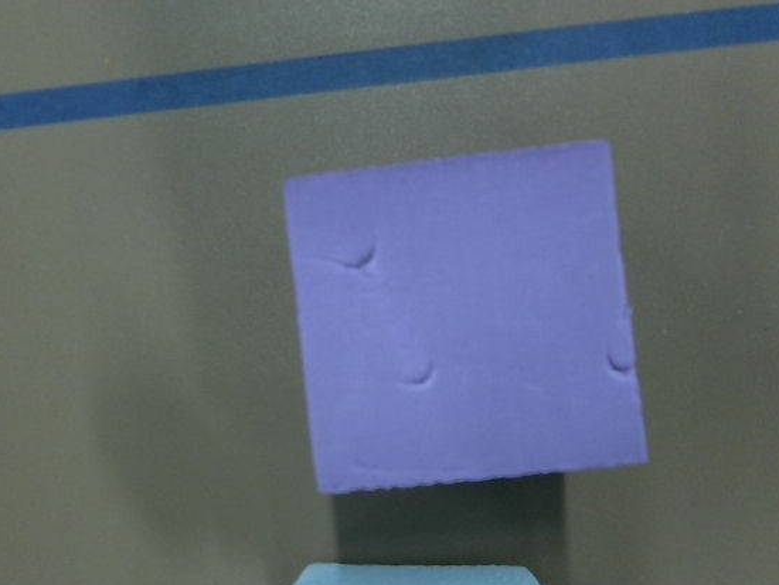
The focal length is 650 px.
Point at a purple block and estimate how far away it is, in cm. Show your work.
Position in the image: (469, 353)
Opposite edges: (302, 338), (626, 300)
Span in pixels = √((626 - 302)² + (338 - 300)²) = 326 px
Real span ≈ 5.9 cm
Distance = focal length × real span / span in pixels = 650 × 5.9 / 326 = 11.8 cm
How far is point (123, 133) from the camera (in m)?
0.186
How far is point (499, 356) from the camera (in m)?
0.120
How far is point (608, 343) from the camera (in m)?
0.118
